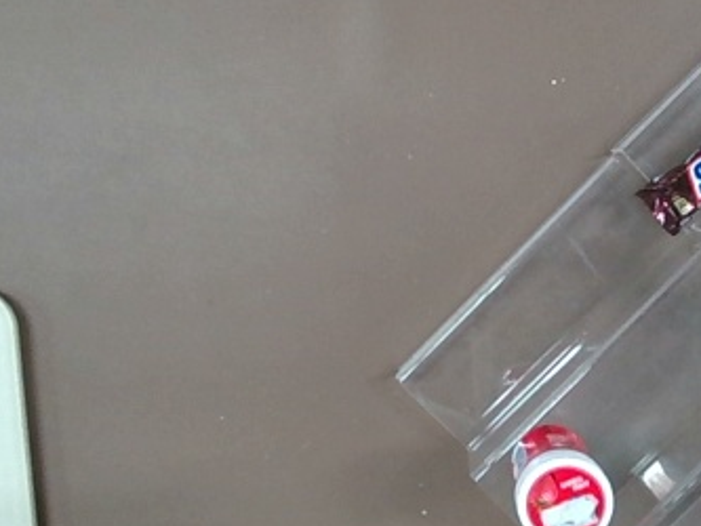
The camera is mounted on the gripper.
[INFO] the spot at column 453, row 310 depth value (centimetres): 62
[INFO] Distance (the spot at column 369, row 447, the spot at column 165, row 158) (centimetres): 26
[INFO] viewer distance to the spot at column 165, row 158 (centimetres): 63
